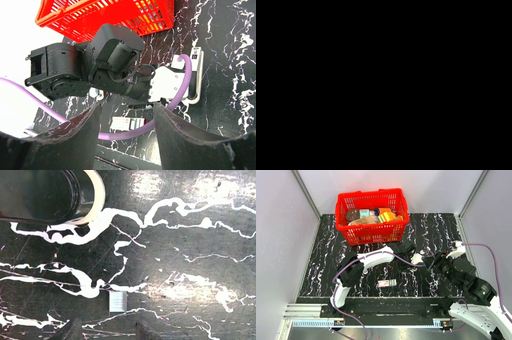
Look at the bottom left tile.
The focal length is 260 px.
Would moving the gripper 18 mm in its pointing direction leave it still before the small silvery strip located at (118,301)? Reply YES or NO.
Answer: YES
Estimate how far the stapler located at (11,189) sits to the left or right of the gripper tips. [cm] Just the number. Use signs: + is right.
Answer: -4.1
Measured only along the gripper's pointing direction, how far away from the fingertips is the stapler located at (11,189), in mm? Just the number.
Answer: 22
